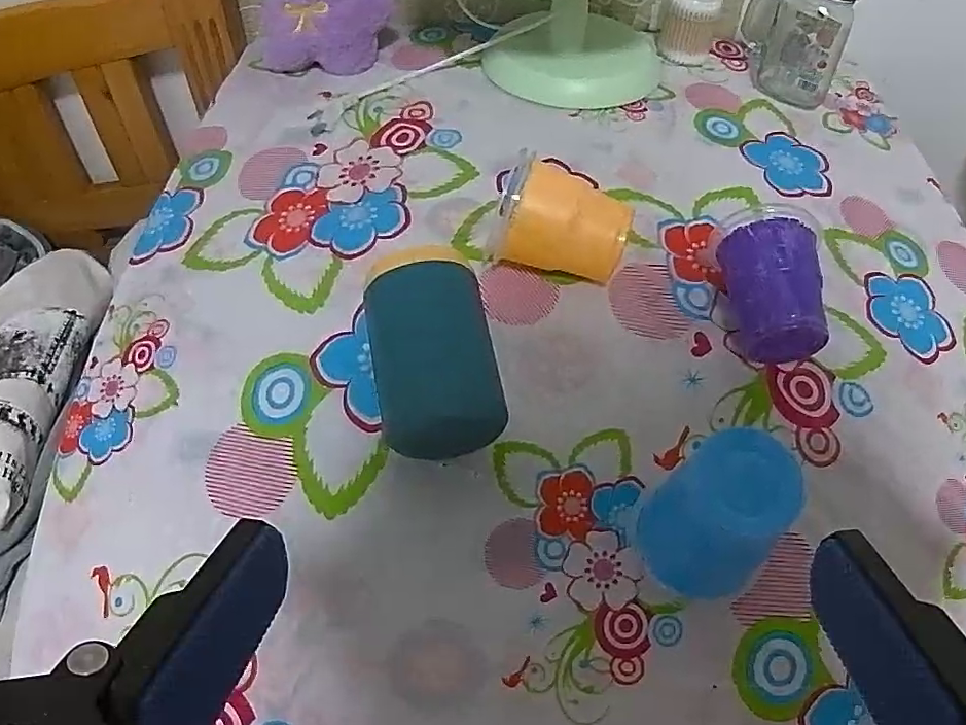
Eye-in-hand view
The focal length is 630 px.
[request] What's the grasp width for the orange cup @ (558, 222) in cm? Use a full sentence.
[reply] A gripper closing on the orange cup @ (558, 222) needs an opening of about 7.9 centimeters.
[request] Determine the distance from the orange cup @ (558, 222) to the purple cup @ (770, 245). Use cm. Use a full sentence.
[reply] Between the orange cup @ (558, 222) and the purple cup @ (770, 245), the distance is 12.8 centimeters.
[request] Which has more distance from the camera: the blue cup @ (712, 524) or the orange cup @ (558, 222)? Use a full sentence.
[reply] For the orange cup @ (558, 222) versus the blue cup @ (712, 524), the deeper object is the orange cup.
